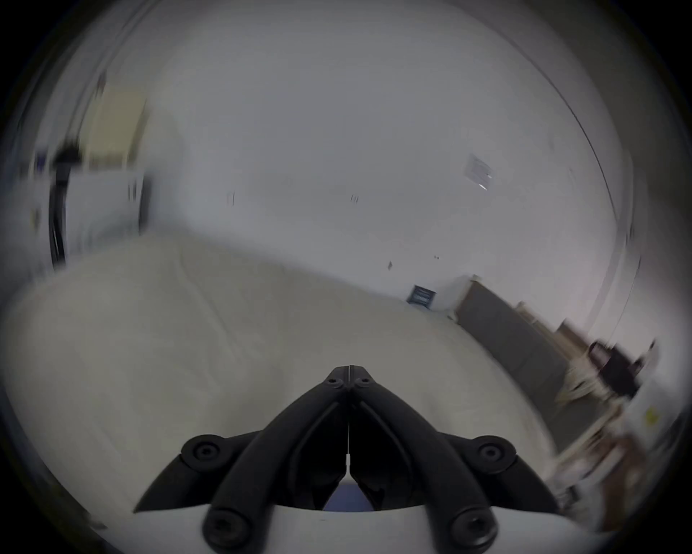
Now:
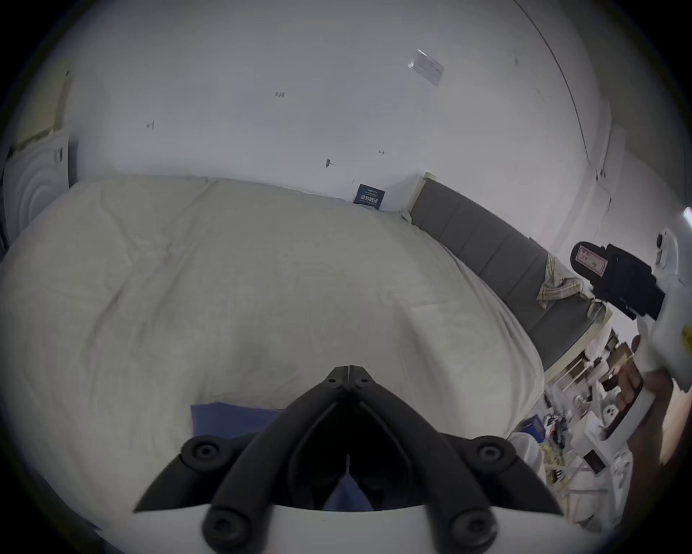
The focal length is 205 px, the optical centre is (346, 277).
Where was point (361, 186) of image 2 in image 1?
[415, 287]
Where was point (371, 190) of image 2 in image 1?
[423, 290]
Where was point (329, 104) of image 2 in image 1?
[395, 211]
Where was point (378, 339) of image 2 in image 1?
hidden
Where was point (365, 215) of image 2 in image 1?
[418, 319]
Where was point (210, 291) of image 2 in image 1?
hidden
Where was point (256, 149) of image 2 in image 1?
[327, 246]
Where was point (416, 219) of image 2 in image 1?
[461, 319]
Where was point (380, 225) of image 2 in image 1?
[431, 329]
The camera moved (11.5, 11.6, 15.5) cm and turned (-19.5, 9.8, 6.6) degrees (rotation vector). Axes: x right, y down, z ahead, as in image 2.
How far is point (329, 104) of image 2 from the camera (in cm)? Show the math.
Match in image 1: (395, 211)
Lens distortion: too large to triangulate
Estimated depth: about 76.6 cm
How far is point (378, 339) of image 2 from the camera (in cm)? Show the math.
Match in image 1: hidden, so can't triangulate
Estimated depth: about 38.5 cm
